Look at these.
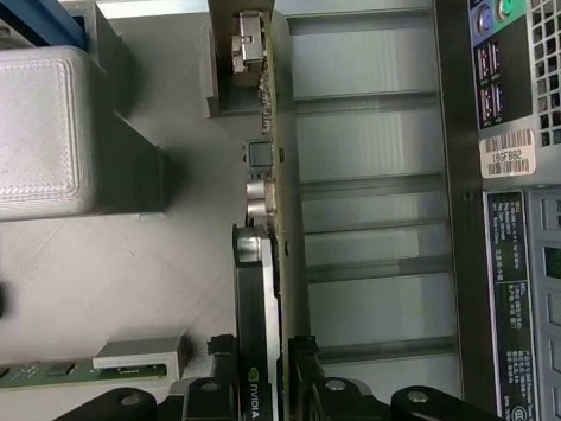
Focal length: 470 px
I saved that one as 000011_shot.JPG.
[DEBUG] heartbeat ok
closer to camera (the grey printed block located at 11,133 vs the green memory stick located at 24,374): the grey printed block
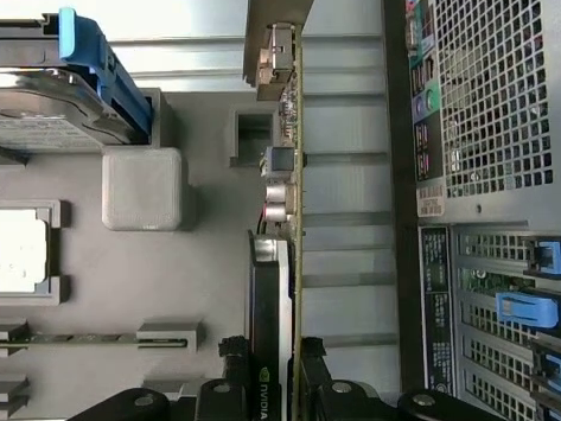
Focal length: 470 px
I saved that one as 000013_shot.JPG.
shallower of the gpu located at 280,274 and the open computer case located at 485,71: the gpu
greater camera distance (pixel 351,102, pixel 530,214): pixel 351,102
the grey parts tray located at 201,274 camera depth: 30.0 cm
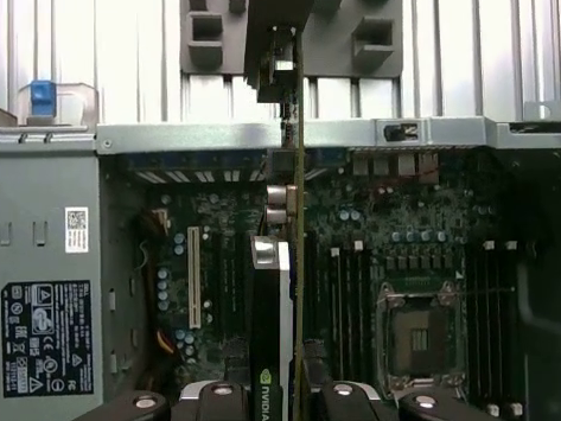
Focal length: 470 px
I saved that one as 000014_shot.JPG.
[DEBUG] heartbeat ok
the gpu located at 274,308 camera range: 13.2 cm
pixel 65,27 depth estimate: 42.1 cm
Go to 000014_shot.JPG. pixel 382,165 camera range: 40.9 cm
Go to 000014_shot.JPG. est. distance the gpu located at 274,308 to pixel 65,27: 40.3 cm
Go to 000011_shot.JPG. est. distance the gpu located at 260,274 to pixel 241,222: 8.0 cm
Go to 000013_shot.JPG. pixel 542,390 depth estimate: 18.6 cm
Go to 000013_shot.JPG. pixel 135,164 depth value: 15.9 cm
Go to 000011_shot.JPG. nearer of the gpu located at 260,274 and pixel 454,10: the gpu located at 260,274
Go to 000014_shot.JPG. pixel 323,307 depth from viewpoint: 41.6 cm
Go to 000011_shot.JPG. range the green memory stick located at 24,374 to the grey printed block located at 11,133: 16.3 cm
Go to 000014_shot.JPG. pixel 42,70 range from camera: 41.6 cm
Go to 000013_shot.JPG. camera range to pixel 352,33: 31.8 cm
